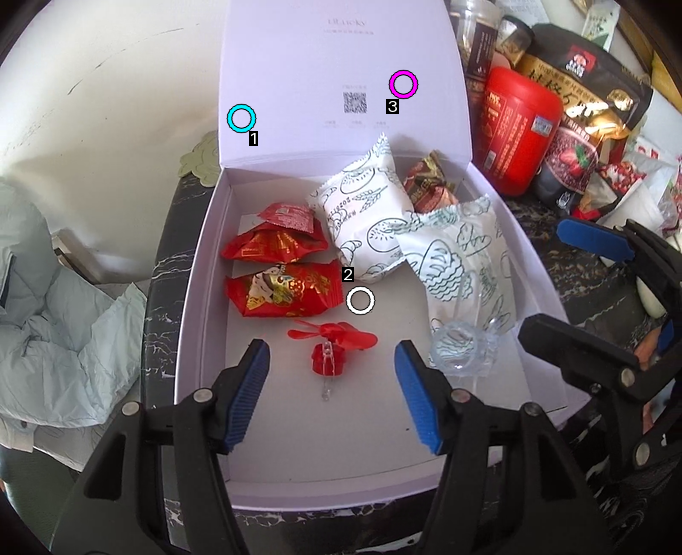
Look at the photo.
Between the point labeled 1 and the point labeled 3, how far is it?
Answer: ~14.1 centimetres
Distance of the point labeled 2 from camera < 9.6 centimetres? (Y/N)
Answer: N
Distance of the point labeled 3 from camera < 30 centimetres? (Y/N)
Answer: Y
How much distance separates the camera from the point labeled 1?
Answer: ~17.6 centimetres
